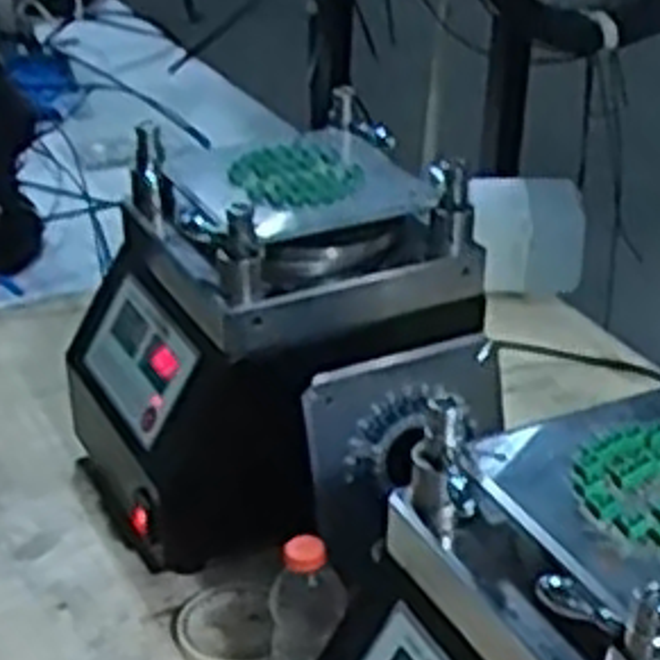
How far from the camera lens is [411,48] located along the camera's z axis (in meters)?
1.75

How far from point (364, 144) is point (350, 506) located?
31.3 cm

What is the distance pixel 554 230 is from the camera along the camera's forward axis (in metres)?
1.49

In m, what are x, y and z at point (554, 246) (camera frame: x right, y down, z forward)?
(0.256, -0.095, 1.490)

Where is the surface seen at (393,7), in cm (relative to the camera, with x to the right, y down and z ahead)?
(8.0, -39.8, 165.8)

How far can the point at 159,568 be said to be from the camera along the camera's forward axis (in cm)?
103.1

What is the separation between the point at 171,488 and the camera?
100.0 centimetres

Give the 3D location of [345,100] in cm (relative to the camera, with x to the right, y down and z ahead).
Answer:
(1.4, -20.2, 117.7)

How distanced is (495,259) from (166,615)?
675 millimetres

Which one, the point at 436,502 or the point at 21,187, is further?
the point at 21,187

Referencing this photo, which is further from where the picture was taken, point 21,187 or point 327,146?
point 21,187

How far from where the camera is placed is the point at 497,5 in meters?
1.46

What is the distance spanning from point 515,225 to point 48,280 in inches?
22.32

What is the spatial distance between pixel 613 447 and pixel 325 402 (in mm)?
329

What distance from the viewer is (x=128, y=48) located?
8.978 ft

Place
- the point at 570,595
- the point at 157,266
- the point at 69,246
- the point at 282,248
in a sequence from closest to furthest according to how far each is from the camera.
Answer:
the point at 570,595 < the point at 282,248 < the point at 157,266 < the point at 69,246

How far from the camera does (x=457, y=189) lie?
0.99m

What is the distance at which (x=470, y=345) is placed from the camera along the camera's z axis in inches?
40.41

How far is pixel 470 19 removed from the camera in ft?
5.64

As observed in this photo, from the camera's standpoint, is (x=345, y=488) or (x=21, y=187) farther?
(x=21, y=187)

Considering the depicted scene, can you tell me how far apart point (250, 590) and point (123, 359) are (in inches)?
9.01

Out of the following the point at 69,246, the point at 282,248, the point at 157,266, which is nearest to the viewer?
the point at 282,248

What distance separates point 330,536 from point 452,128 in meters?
0.96
